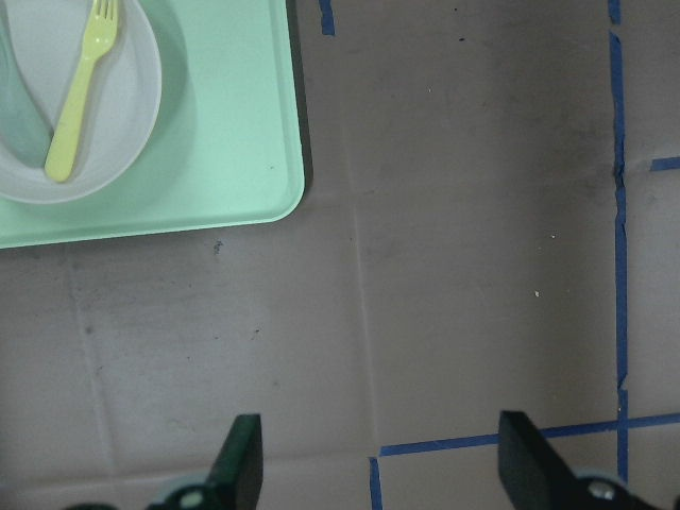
Is the rectangular mint-green tray at x=220, y=162 rightward of where the gripper currently is? -> no
Tell me how much farther the gripper must advance to line up with the rectangular mint-green tray at x=220, y=162. Tell me briefly. -> Roughly 26.4 centimeters ahead of the tips.
I'd like to know the vertical offset, gripper frame, from my fingers' line to the rectangular mint-green tray at x=220, y=162. Tell me briefly. -> 11.0 centimeters up in the tool frame.
